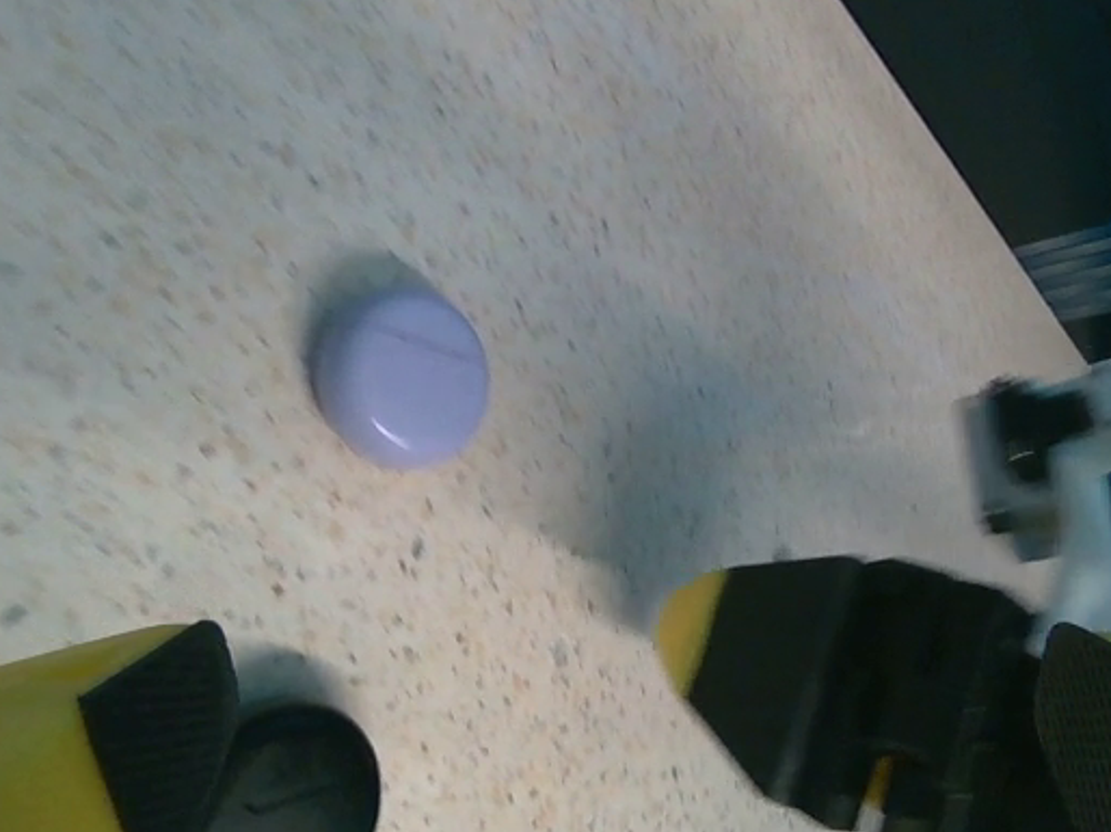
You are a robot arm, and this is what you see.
Based on the image, is the lavender case at (398, 377) less than 2 centimeters across? Yes or no?
no
In the photo, compared with the lavender case at (398, 377), is the black case at (290, 830) down or up?
down
what sideways direction should the black case at (290, 830) move in to be centred in the image horizontally?
right
